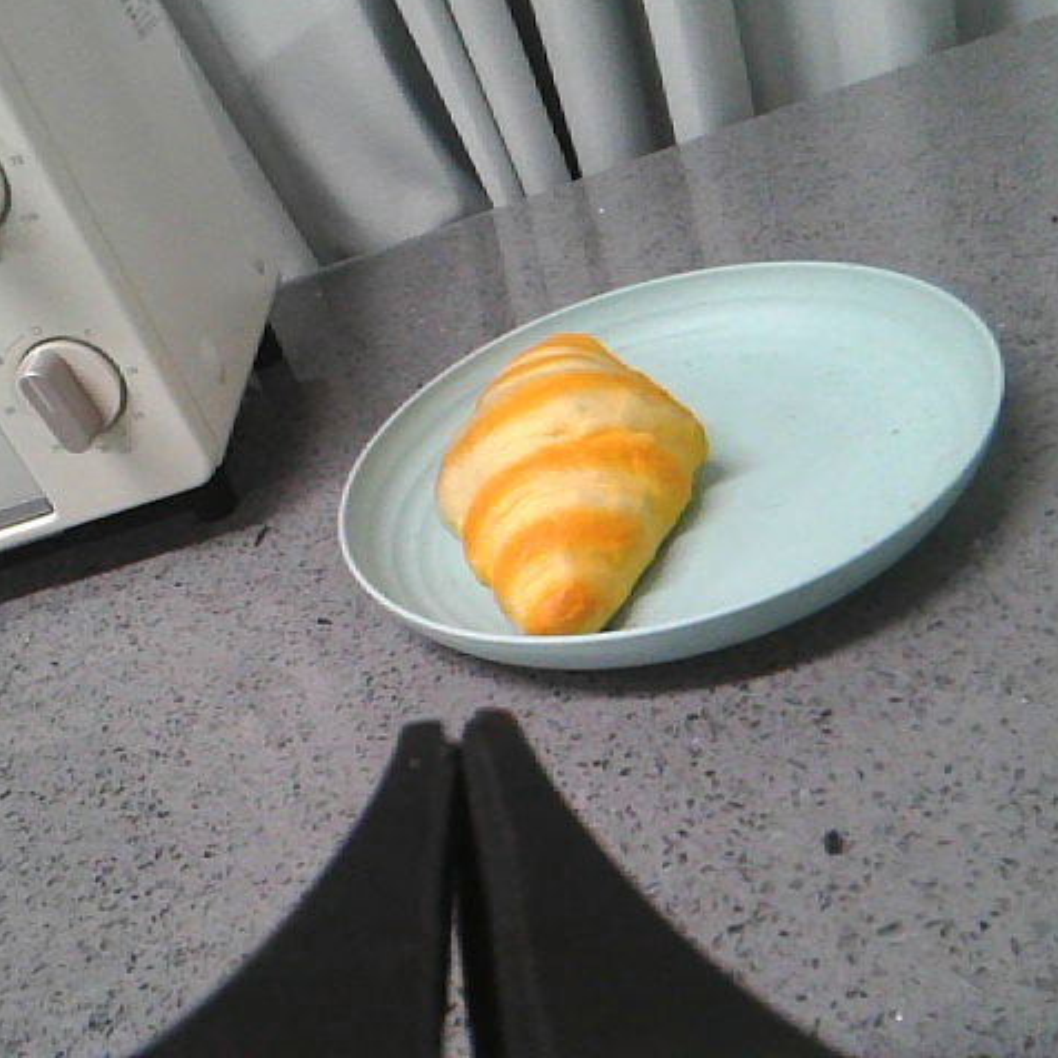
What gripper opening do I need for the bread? Roughly 6.9cm
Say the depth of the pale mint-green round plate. Roughly 35.3cm
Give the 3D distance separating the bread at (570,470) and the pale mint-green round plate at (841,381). Roughly 11.1cm
